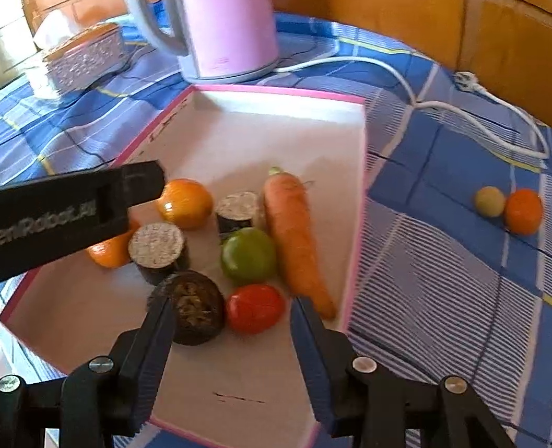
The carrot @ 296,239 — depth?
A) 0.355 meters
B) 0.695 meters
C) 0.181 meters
C
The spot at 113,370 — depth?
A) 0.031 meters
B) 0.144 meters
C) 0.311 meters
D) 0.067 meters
D
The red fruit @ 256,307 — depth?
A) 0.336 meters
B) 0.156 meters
B
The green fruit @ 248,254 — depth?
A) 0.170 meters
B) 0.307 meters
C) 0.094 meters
A
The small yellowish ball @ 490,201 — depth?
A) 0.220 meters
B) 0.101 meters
A
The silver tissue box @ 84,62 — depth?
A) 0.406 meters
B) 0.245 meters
A
